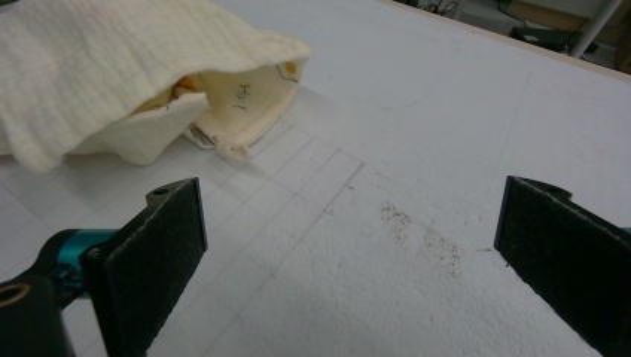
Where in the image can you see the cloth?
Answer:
(112,67)
